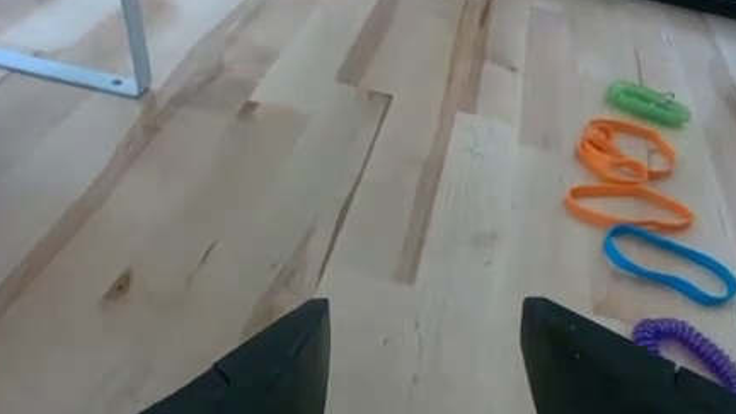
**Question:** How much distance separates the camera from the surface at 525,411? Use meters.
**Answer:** 0.226

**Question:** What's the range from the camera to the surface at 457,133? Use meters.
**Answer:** 0.359

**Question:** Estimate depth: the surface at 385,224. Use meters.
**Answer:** 0.294

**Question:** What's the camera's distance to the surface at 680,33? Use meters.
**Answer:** 0.514

